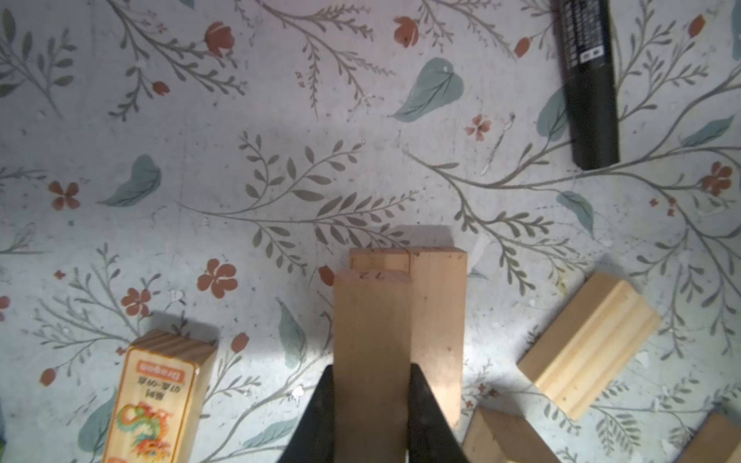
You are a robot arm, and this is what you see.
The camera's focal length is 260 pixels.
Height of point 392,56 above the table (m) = 0.000
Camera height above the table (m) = 0.118
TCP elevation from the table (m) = 0.030
